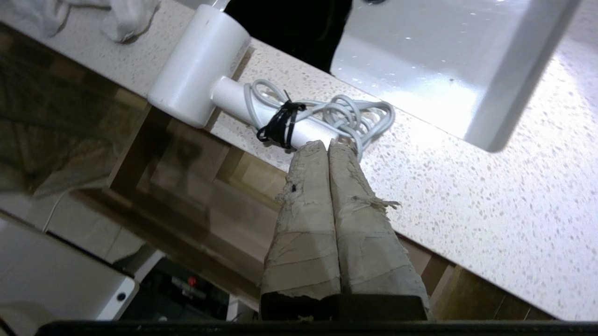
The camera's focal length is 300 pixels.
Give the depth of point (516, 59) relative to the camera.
About 42.8 cm.

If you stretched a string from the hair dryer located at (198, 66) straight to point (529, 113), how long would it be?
About 38.0 cm.

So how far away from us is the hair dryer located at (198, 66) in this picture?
About 32.3 cm.

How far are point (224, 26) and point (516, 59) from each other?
About 40.8 cm.

